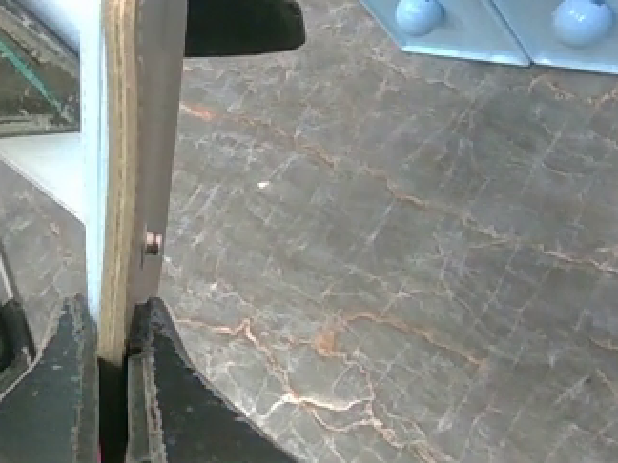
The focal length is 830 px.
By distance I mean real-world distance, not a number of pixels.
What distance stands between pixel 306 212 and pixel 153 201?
28.7 centimetres

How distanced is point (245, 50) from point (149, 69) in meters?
0.163

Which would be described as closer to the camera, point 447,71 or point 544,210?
point 544,210

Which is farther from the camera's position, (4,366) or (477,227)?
(4,366)

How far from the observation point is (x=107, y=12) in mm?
96

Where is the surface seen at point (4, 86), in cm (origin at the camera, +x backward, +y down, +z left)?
(-18.6, -3.5, 7.2)

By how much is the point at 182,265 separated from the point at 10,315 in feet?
0.449

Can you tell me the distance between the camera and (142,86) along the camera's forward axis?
0.102m

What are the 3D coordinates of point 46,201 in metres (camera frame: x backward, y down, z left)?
(-0.541, -0.021, 0.178)

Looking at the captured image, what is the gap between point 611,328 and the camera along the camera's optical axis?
29.3 cm

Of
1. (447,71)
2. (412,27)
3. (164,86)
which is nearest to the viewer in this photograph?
(164,86)

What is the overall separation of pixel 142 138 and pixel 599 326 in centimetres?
22.7

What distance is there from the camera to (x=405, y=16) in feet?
1.202

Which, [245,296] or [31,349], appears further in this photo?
[31,349]

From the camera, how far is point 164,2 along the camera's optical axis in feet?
0.350

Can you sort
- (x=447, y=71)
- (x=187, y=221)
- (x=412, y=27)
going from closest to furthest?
(x=412, y=27) → (x=447, y=71) → (x=187, y=221)

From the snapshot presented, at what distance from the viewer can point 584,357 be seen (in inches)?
11.52

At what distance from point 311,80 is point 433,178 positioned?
0.111 metres

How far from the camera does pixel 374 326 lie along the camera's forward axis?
0.343 m

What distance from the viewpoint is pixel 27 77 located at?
0.597 ft

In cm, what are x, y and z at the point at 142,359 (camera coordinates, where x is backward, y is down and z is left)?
(-10.8, 1.7, 2.2)

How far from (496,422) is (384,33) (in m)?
0.218

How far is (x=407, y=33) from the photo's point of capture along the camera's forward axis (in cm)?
37.5
